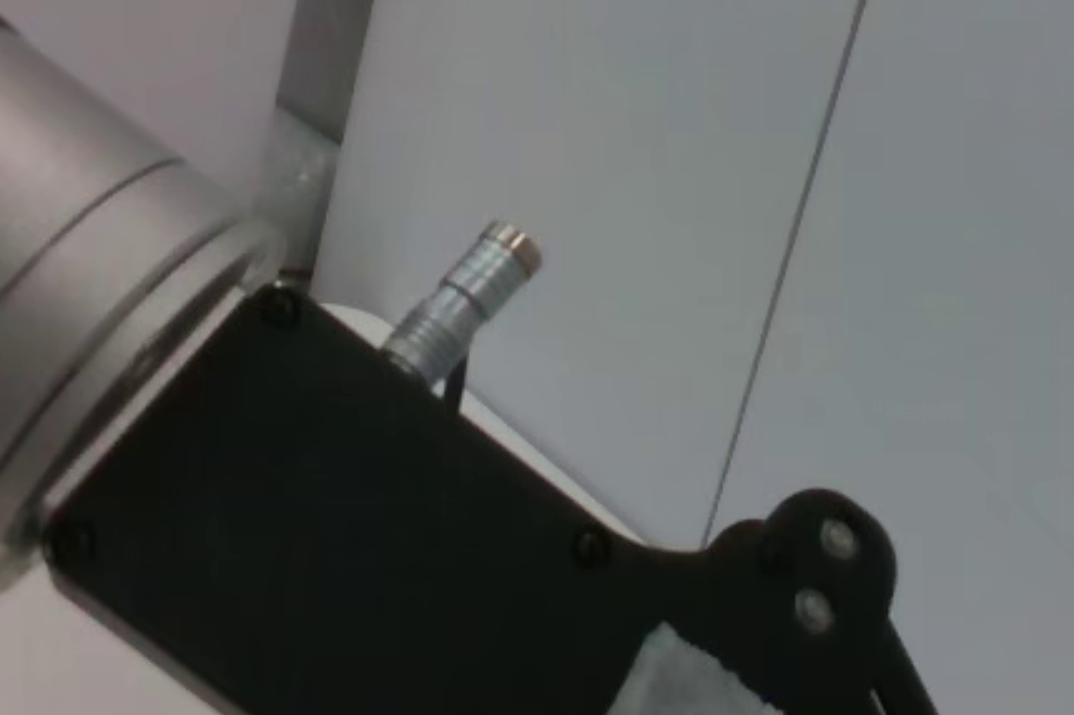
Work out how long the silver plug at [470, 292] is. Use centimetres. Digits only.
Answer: 2
